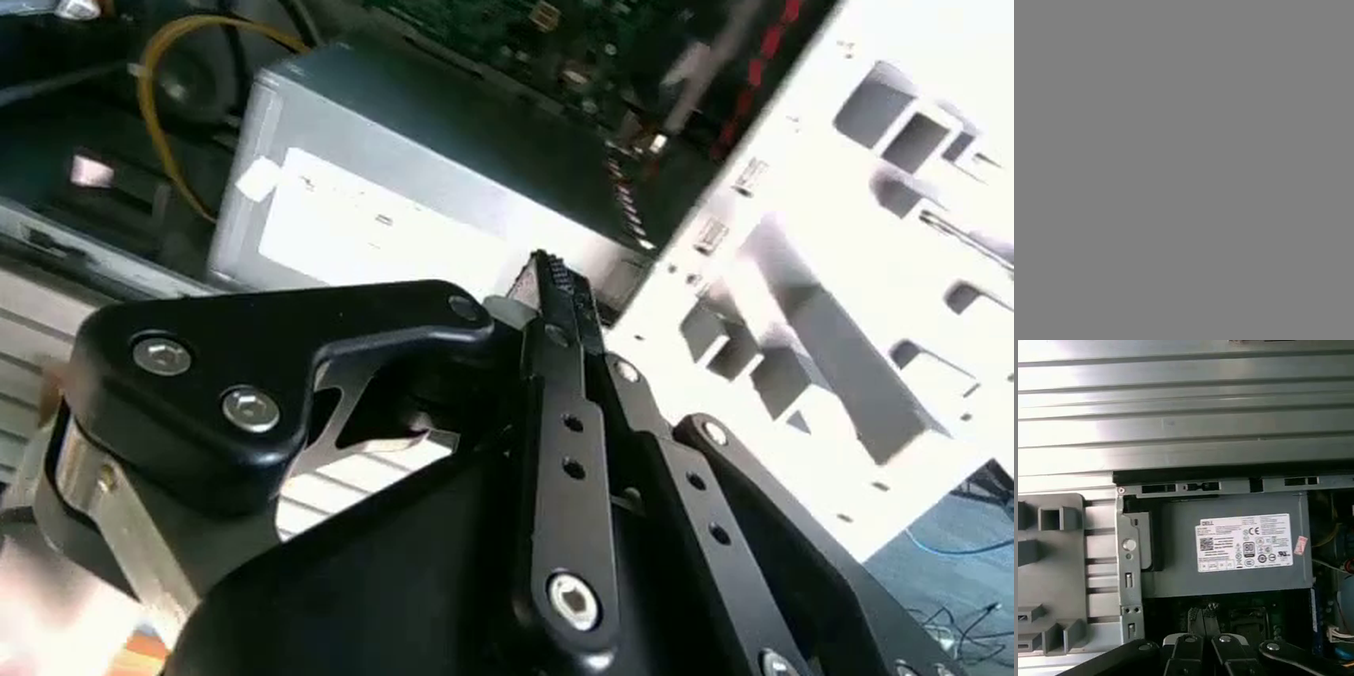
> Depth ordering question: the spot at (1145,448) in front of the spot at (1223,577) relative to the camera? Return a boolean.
False
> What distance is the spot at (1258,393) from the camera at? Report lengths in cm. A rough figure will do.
39 cm
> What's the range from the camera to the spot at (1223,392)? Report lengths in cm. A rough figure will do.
39 cm
